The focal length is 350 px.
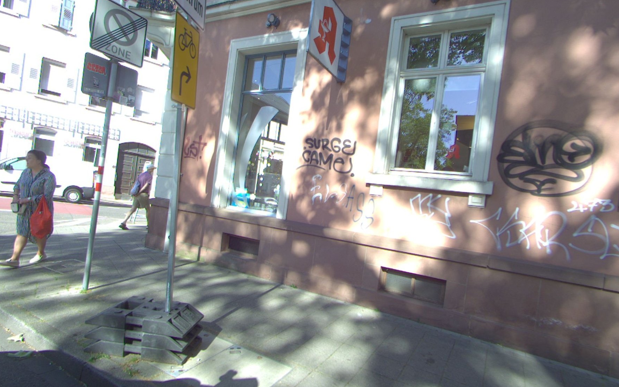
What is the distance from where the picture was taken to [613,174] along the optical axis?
3353 millimetres

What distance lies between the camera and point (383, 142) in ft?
14.9

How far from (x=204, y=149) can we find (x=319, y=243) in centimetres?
276

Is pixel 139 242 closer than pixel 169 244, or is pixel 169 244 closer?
pixel 169 244

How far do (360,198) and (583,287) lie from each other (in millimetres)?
2463

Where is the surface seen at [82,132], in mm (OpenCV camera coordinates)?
(-13318, -3420, 20144)

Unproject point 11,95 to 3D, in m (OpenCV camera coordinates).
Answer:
(-15.71, -4.99, 18.17)

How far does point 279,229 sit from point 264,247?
0.38m

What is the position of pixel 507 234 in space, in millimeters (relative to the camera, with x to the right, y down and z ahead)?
(2144, 426, 3754)

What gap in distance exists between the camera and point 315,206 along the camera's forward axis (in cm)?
491

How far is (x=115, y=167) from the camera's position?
21.3m

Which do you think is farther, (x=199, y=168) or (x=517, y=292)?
(x=199, y=168)

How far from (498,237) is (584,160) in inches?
42.2

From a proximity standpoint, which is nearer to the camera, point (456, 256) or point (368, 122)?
point (456, 256)

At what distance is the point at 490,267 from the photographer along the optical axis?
3701 millimetres

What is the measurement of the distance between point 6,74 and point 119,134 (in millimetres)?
5847

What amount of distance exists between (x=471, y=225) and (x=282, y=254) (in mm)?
2548

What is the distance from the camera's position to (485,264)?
12.3 feet

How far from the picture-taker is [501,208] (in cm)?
380

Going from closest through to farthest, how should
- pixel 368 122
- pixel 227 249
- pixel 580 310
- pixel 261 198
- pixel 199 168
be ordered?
pixel 580 310 < pixel 368 122 < pixel 227 249 < pixel 199 168 < pixel 261 198

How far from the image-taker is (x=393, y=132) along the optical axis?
454cm

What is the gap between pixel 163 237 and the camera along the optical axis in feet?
20.7

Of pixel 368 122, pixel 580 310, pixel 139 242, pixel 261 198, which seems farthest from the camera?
pixel 261 198
